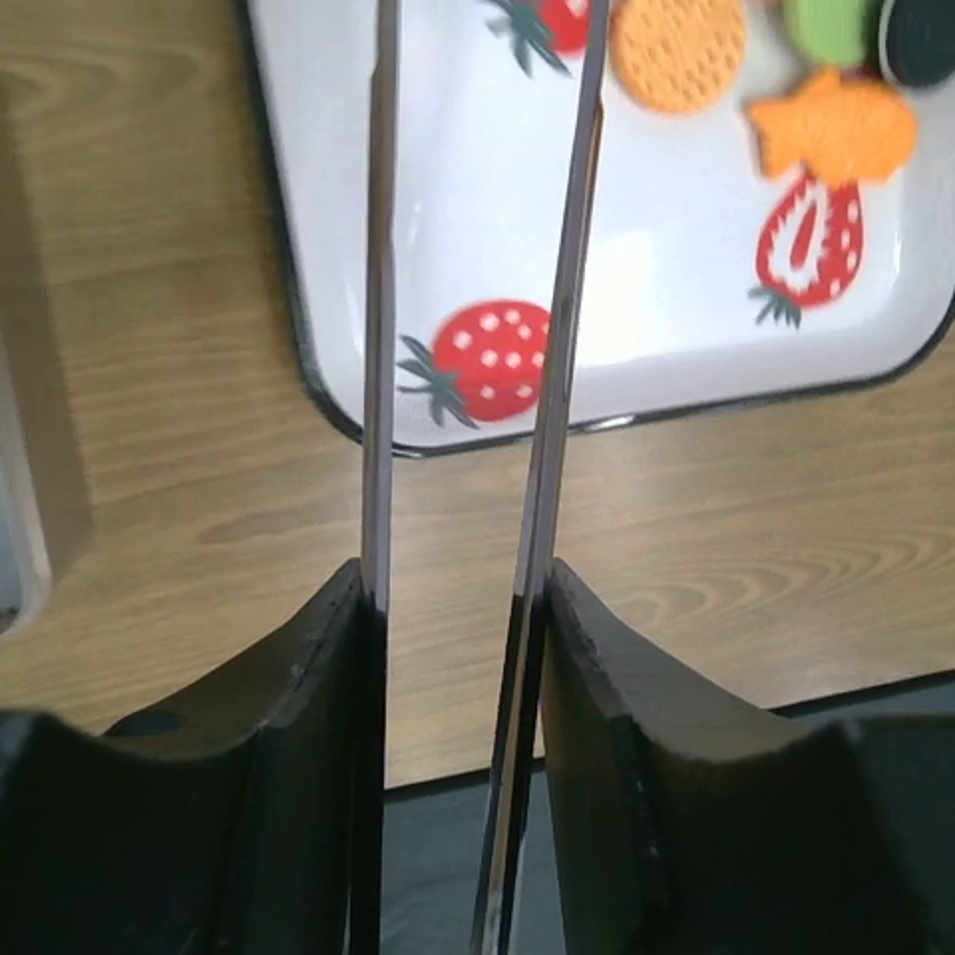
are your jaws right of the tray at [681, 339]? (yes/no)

No

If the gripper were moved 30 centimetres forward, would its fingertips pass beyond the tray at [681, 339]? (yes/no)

Yes

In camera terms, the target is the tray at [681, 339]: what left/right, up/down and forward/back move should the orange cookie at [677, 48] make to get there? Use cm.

right by 1.3, down by 9.3, forward by 4.4

